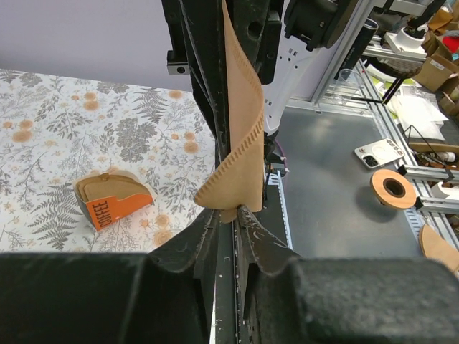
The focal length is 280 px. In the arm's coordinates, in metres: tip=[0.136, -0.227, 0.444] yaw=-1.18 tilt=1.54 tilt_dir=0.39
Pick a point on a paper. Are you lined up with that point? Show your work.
Paper: pixel (234, 185)
Where the gripper would land, going straight down: (226, 210)
Gap right in the picture ≈ 0.002 m
Gap up in the picture ≈ 0.007 m
Picture right, in the arm's axes = (cos(yaw), sin(yaw)) = (cos(-1.18), sin(-1.18)) = (0.381, -0.925)
Picture up, in the arm's axes = (-sin(yaw), cos(yaw)) = (0.925, 0.381)
Move = gap right × picture right + gap up × picture up = 0.002 × (0.381, -0.925) + 0.007 × (0.925, 0.381) = (0.007, 0.001) m
Target = tip + move = (0.136, -0.227) + (0.007, 0.001) = (0.143, -0.226) m
Length of the move = √(0.007² + 0.001²) = 0.007 m
Lined up (within 0.02 m)? 0.007 < 0.02, so yes
